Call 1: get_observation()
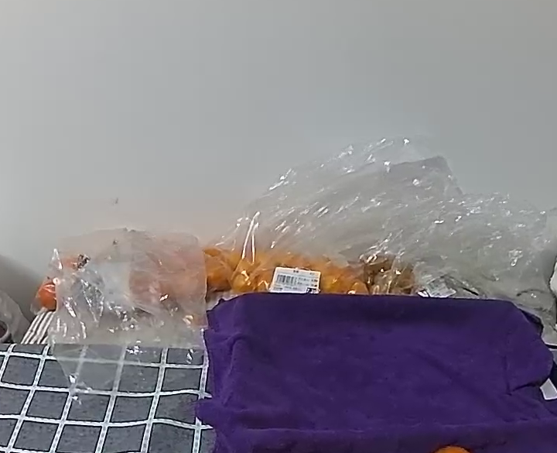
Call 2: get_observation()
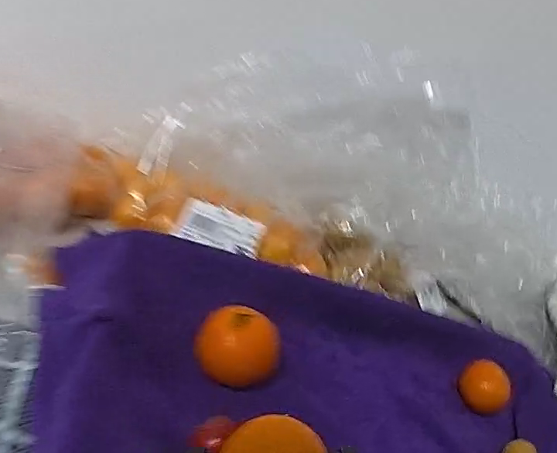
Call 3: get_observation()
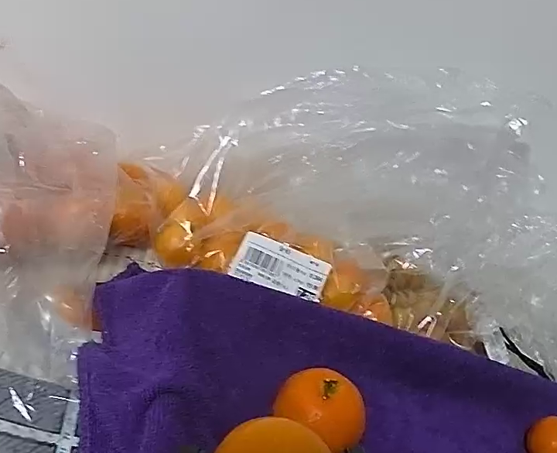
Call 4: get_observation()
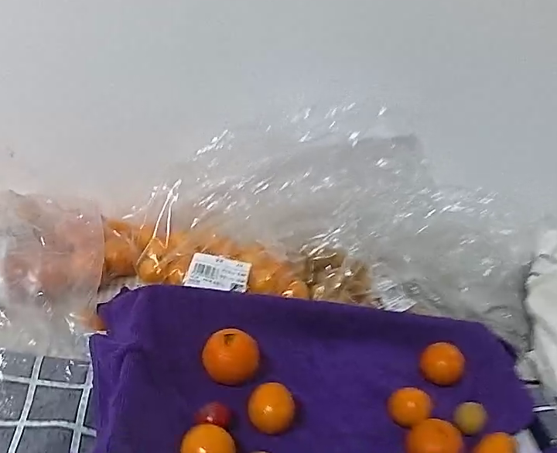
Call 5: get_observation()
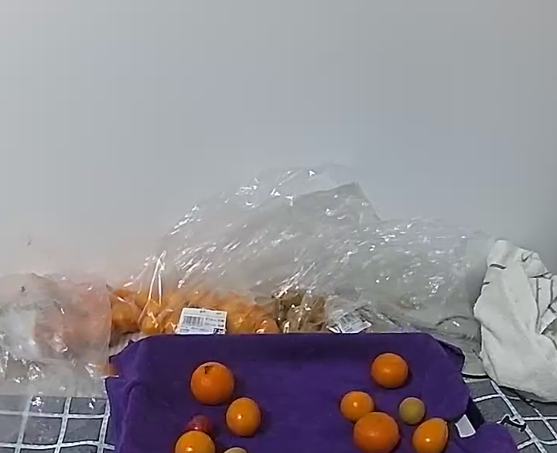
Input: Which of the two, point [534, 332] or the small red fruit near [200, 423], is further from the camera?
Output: point [534, 332]
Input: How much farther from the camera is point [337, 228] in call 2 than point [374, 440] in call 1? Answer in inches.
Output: 2.6
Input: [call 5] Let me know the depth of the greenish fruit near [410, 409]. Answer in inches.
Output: 16.7
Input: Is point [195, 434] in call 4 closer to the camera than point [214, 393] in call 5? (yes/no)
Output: Yes
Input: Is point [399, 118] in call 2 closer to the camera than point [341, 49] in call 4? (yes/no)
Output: Yes
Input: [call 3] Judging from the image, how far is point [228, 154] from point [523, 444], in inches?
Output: 11.0
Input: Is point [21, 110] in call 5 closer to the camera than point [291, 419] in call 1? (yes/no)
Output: No
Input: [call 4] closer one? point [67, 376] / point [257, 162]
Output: point [67, 376]
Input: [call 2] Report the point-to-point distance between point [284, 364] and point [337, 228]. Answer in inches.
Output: 6.2
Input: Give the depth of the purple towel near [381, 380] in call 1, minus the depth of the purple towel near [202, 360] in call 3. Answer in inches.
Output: 9.7
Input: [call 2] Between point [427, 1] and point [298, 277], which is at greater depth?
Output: point [427, 1]
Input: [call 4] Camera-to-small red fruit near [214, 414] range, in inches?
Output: 11.4
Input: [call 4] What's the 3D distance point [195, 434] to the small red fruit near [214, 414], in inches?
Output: 1.0
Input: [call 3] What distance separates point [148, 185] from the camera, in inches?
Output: 12.3
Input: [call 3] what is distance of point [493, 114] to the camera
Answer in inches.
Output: 14.9
